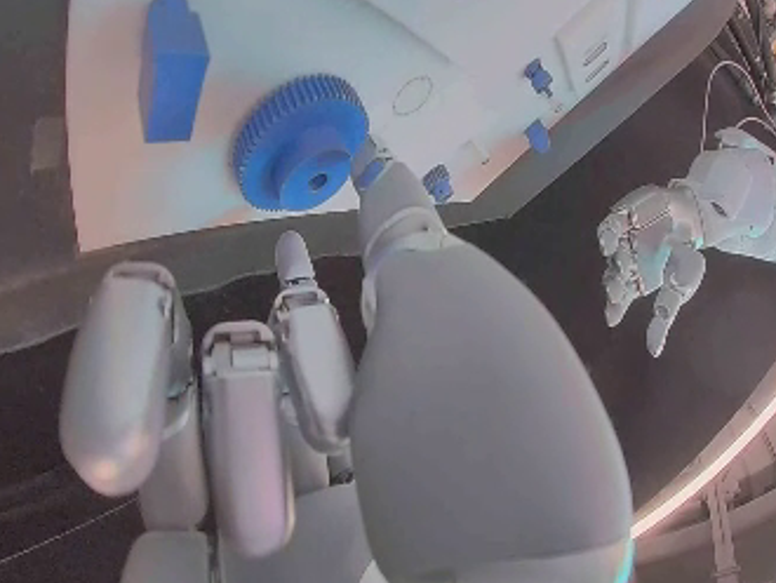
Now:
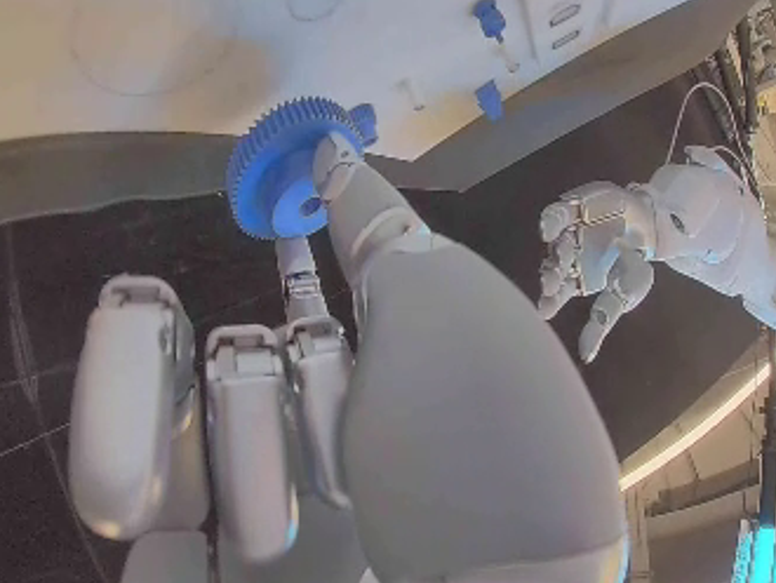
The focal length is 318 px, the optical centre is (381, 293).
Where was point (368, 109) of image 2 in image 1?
[442, 169]
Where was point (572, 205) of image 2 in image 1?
[623, 215]
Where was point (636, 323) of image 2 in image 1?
[698, 312]
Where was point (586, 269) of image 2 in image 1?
[643, 270]
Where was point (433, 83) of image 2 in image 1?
[493, 135]
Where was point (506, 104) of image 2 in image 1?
[551, 134]
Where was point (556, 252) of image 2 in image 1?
[615, 262]
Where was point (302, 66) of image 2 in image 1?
[396, 148]
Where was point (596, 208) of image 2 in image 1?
[644, 212]
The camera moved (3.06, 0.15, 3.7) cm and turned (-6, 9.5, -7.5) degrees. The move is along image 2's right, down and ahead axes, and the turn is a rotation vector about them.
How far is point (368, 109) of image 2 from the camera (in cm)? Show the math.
In image 1: (442, 169)
Lens distortion: too large to triangulate
Depth ≈ 20.6 cm
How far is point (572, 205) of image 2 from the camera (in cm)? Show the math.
In image 1: (623, 215)
Lens distortion: too large to triangulate
Depth ≈ 26.4 cm
